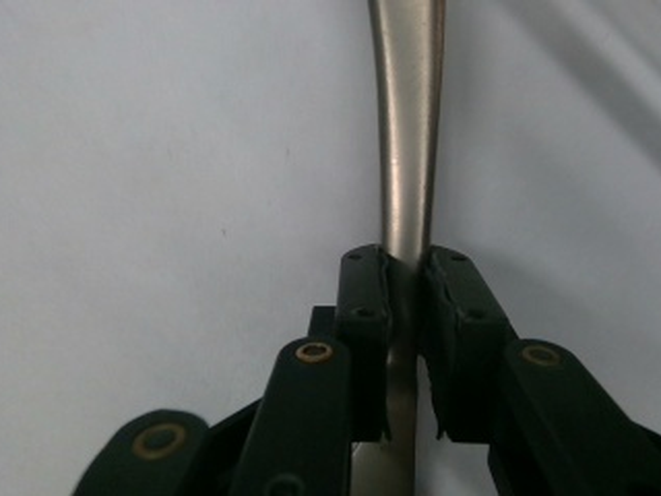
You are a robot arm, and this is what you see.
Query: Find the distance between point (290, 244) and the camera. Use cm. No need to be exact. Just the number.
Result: 12
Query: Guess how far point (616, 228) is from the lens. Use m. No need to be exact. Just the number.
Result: 0.11
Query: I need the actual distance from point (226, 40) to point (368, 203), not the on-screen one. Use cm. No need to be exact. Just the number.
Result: 5
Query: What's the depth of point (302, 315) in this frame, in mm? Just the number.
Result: 116
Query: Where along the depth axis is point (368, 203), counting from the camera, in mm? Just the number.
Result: 113
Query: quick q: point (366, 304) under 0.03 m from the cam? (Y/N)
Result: N
